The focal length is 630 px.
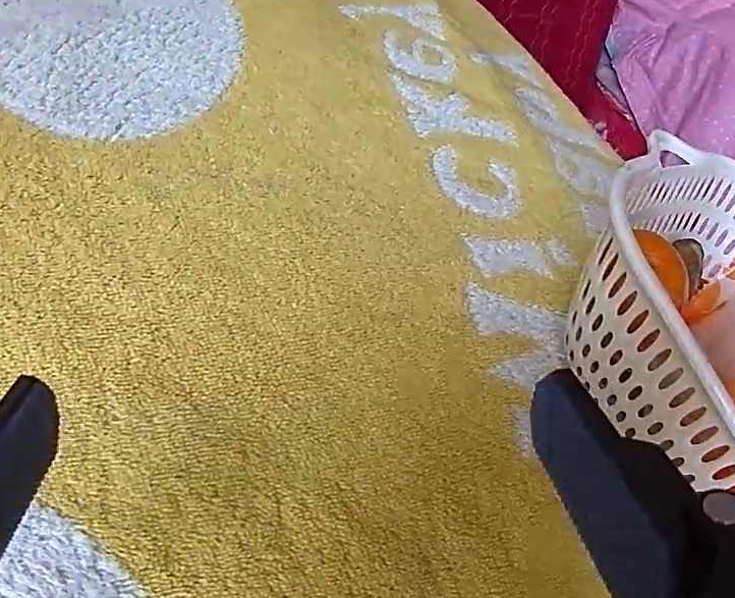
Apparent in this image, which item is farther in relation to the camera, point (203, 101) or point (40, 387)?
point (203, 101)

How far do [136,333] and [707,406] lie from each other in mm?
169

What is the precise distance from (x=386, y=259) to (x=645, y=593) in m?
0.17

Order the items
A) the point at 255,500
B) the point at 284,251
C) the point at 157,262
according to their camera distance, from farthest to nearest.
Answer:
the point at 284,251
the point at 157,262
the point at 255,500

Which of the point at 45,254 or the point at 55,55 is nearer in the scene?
the point at 45,254

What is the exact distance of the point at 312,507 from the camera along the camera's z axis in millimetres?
172

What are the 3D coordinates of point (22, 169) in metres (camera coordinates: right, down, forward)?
(-0.121, -0.043, 0.193)

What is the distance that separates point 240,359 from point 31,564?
8.9cm

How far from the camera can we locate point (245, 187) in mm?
228

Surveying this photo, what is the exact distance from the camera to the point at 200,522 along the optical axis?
15.7 centimetres

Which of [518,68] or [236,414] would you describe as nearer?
[236,414]

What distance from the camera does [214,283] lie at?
20.0 centimetres

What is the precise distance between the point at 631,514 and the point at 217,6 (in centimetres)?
28.9

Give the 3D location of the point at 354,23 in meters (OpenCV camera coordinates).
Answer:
(-0.005, -0.153, 0.326)

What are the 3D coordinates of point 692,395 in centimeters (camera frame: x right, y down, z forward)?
(9.5, 3.1, 16.4)

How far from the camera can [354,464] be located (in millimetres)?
184

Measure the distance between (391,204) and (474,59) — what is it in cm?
14.9

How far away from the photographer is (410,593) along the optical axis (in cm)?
16.7

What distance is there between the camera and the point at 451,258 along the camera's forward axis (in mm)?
249

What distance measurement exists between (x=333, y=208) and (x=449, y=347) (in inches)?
2.74

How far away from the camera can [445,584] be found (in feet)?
0.57

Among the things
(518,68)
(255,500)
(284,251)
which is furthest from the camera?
(518,68)

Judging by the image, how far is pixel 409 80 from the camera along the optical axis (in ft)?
1.01
